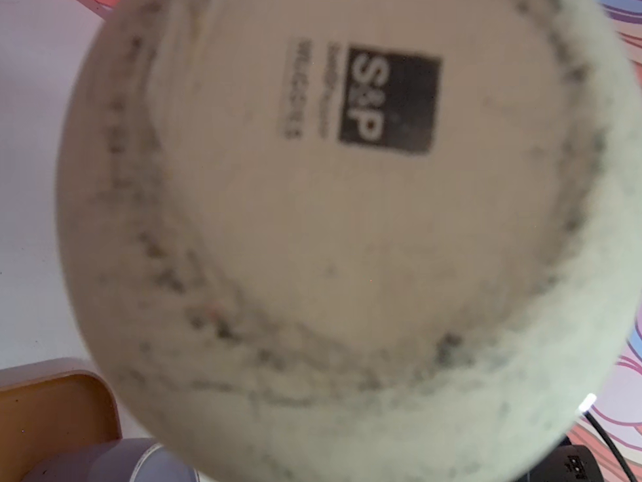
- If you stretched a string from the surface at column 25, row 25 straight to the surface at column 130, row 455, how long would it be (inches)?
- Approx. 13.8 inches.
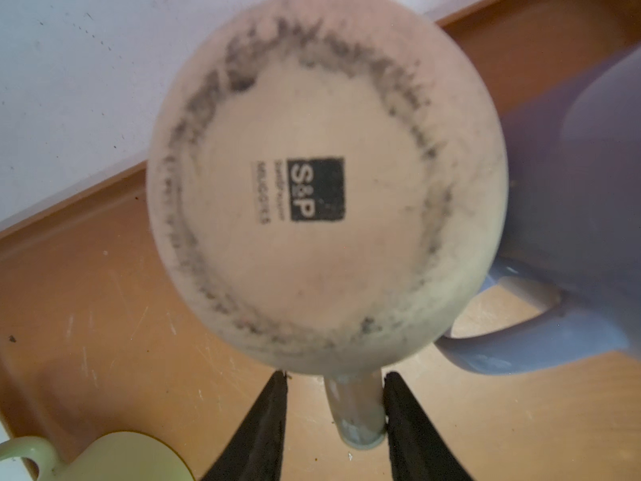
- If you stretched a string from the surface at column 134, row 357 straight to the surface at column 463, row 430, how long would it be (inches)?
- Approx. 7.7 inches.
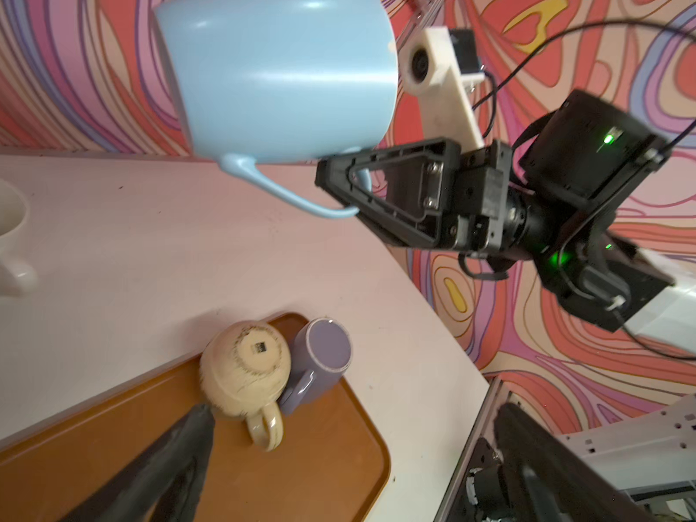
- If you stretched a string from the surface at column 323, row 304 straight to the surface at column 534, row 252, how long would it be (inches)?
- Approx. 14.7 inches.
